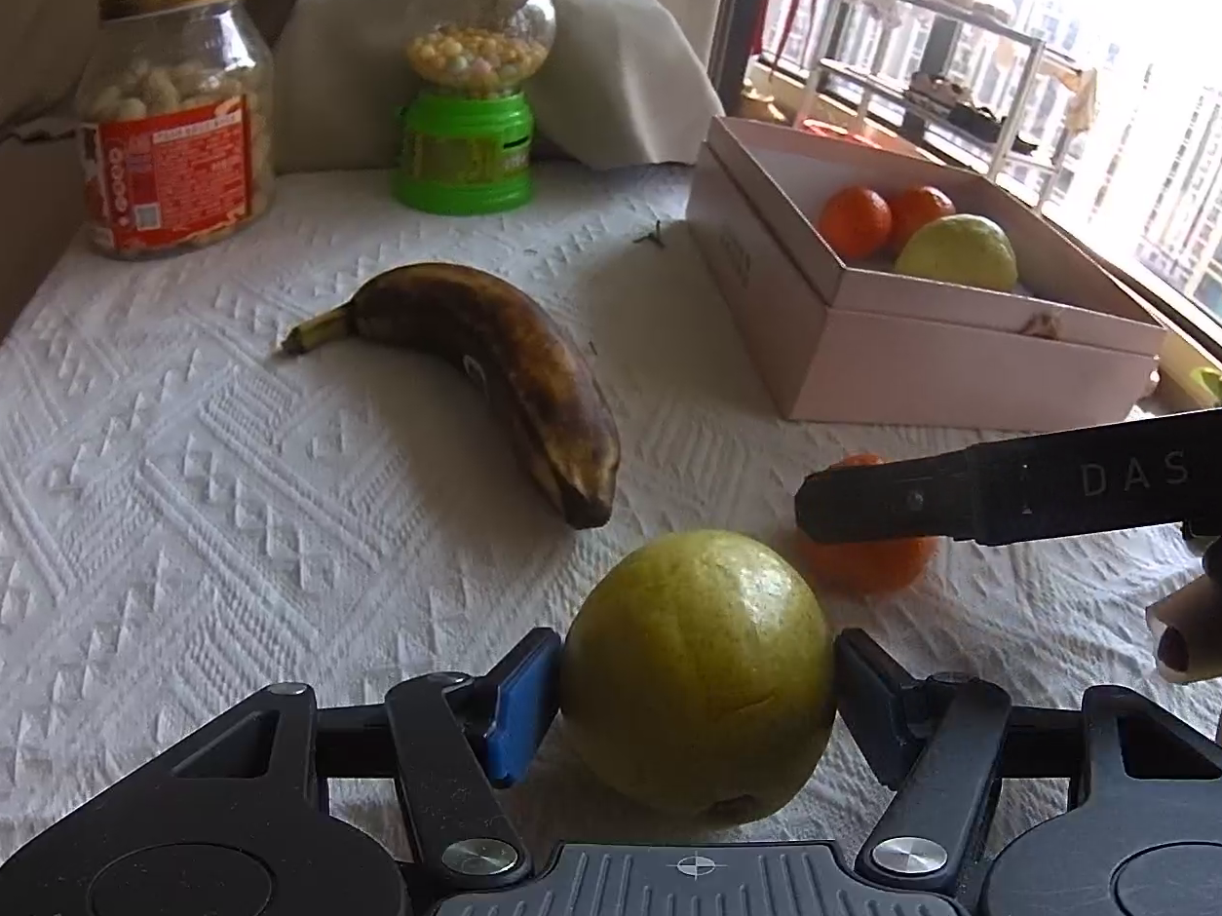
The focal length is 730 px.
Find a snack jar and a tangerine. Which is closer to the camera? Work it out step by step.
Snack jar: at (173, 100), depth ≈ 25.5 cm
Tangerine: at (850, 566), depth ≈ 21.8 cm
Compare the depths: 21.8 < 25.5
Closer: tangerine
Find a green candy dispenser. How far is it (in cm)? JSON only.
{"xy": [482, 20], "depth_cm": 32.8}
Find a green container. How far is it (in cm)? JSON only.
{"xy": [466, 148], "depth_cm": 35.9}
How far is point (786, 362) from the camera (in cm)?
28.8
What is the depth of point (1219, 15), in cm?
146.9
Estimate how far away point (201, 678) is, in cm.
15.2
